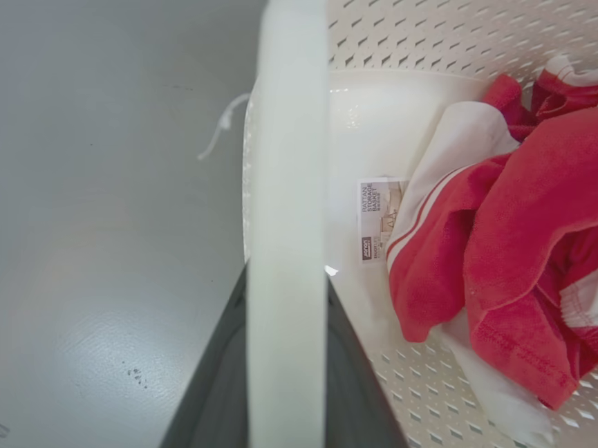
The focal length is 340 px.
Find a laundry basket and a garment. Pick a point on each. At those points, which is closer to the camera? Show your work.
Laundry basket: at (419, 50), depth ≈ 17.9 cm
Garment: at (560, 230), depth ≈ 13.6 cm
Compare the depths: 13.6 < 17.9
Closer: garment
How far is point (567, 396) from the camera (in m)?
0.158
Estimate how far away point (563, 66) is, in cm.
18.1
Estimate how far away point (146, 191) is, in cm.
19.1
